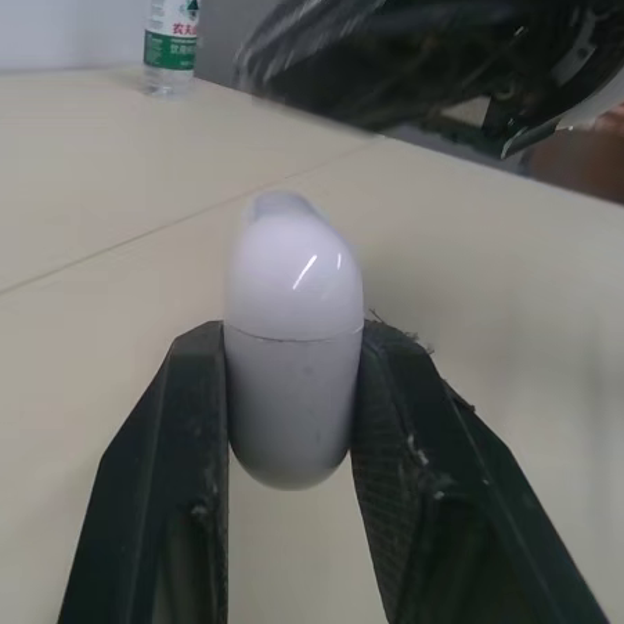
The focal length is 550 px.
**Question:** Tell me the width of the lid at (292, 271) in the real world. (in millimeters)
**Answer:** 18 millimeters

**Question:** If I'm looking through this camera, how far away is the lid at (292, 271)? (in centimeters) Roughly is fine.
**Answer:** 7 centimeters

